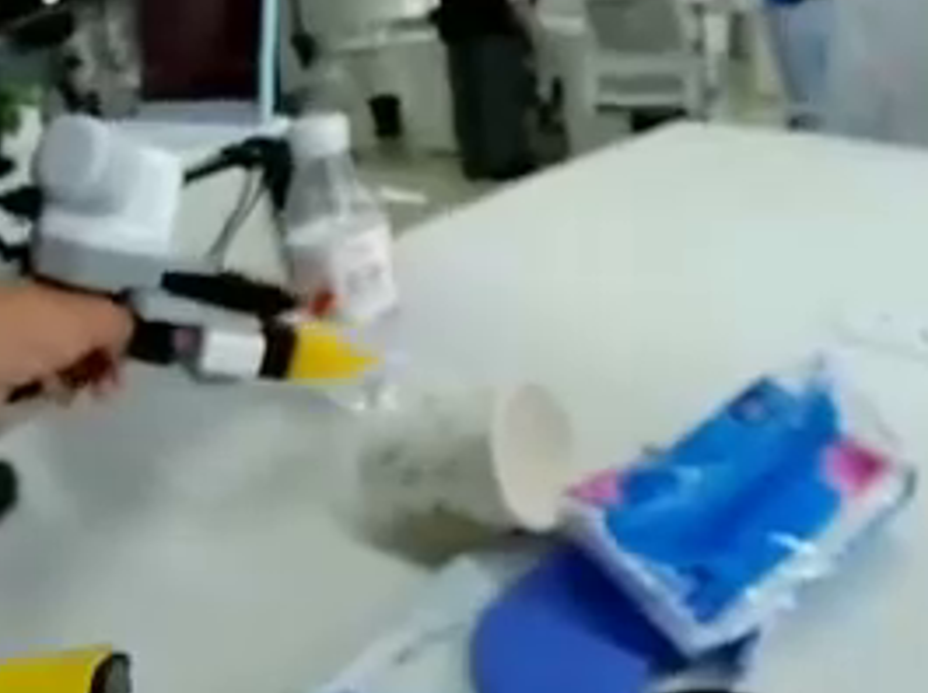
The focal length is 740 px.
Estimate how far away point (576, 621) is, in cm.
27.0
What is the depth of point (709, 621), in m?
0.246
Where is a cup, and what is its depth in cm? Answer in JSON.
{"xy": [478, 453], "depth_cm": 29.3}
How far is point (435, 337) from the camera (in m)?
0.530
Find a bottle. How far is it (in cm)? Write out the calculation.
Pixel: (337, 225)
Endpoints: (323, 112), (347, 321)
Apparent span = √((347 - 323)² + (321 - 112)²) = 210 px
Actual span ≈ 11.9 cm
Depth = focal length · actual span / apparent span = 740 · 11.9 / 210 = 41.9 cm
